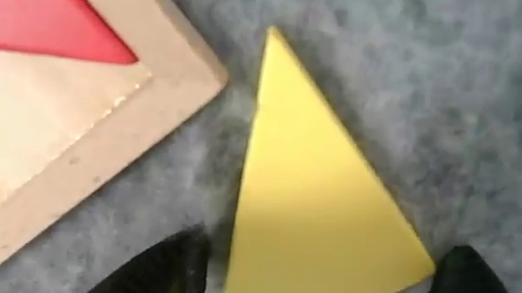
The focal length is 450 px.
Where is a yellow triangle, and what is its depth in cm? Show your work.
Location: (324, 243)
Edge pixels: (238, 200), (413, 231)
Apparent size = √((413 − 238)² + (231 − 200)²) = 178 px
Physical size ≈ 4.1 cm
Distance from the camera = focal length × physical size ÷ apparent size = 450 × 4.1 ÷ 178 = 10.4 cm
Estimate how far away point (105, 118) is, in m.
0.093
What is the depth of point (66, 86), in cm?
9.3
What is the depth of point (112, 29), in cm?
8.2
